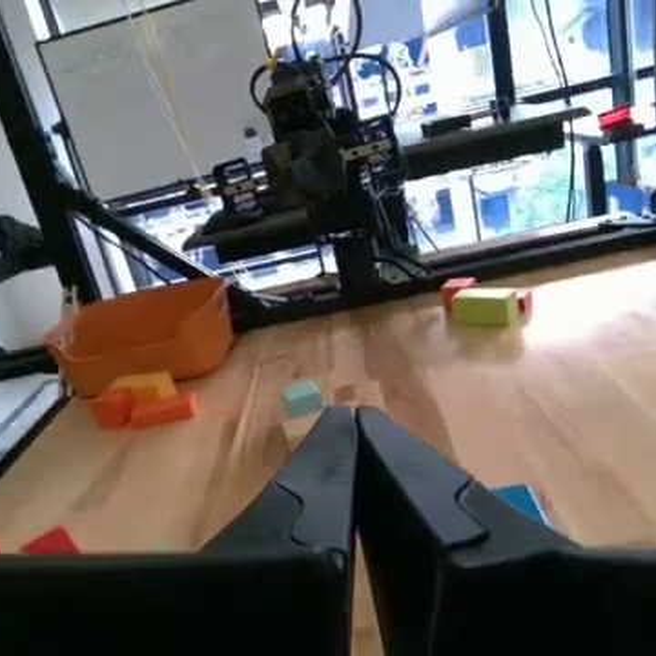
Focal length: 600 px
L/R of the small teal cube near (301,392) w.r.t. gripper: left
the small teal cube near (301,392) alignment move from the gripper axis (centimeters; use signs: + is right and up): (-1, -17)
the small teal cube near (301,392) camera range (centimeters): 50
